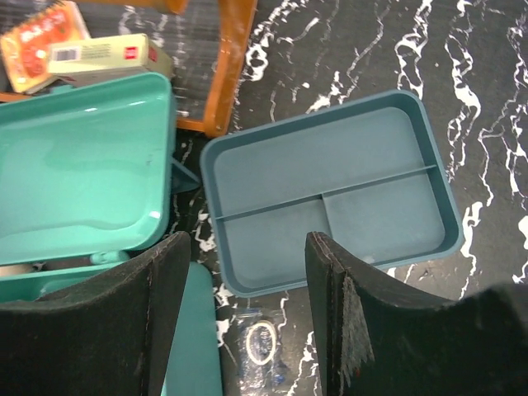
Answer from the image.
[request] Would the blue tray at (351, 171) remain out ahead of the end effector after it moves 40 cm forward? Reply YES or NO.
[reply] NO
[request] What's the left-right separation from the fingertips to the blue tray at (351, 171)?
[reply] right 3.8 in
